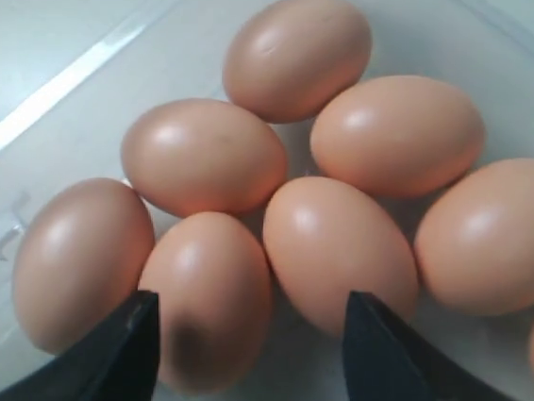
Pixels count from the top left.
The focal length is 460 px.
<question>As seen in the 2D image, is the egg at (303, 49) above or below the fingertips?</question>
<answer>Above</answer>
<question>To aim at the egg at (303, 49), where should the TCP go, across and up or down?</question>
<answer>Right 17 mm, up 65 mm</answer>
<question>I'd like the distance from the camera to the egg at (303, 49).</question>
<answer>About 159 mm</answer>
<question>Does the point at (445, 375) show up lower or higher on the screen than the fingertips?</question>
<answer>Lower</answer>
